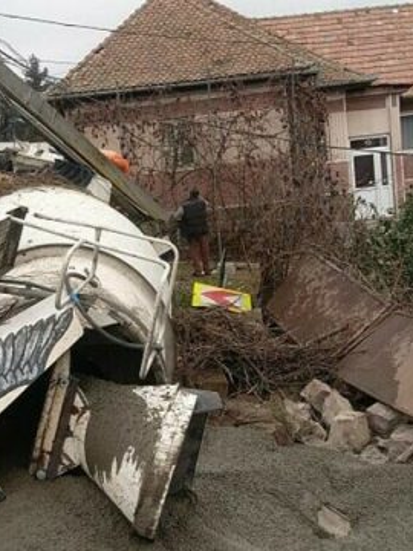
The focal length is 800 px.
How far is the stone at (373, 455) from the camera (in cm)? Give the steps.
Opposite edges: (358, 456), (388, 456)
Physical span ≈ 20.9 cm
Apparent span = 388 − 358 = 30 px
Depth = focal length × physical span ÷ apparent span = 800 × 20.9 ÷ 30 = 557.3 cm
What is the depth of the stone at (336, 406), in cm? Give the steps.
Opposite edges: (321, 418), (348, 399)
Physical span ≈ 26.6 cm
Apparent span = √((348 − 321)² + (418 − 399)²) = 33 px
Depth = focal length × physical span ÷ apparent span = 800 × 26.6 ÷ 33 = 644.8 cm
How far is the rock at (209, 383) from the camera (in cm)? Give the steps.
Opposite edges: (191, 374), (228, 386)
Physical span ≈ 33.9 cm
Apparent span = √((228 − 191)² + (386 − 374)²) = 39 px
Depth = focal length × physical span ÷ apparent span = 800 × 33.9 ÷ 39 = 695.4 cm
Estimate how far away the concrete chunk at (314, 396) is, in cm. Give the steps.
Opposite edges: (328, 385), (313, 409)
Physical span ≈ 24.0 cm
Apparent span = √((328 − 313)² + (409 − 385)²) = 28 px
Depth = focal length × physical span ÷ apparent span = 800 × 24.0 ÷ 28 = 685.7 cm
